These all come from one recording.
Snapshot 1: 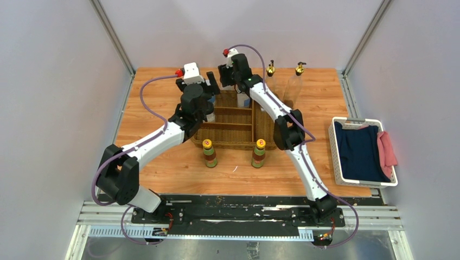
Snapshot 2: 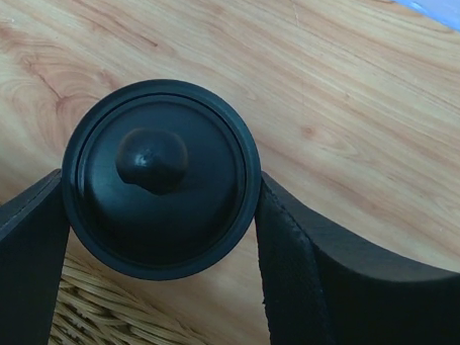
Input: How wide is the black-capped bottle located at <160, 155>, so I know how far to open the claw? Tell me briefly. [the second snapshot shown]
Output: Something like 0.061 metres.
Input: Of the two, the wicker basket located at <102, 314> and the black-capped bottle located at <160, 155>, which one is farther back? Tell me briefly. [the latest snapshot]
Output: My answer is the wicker basket.
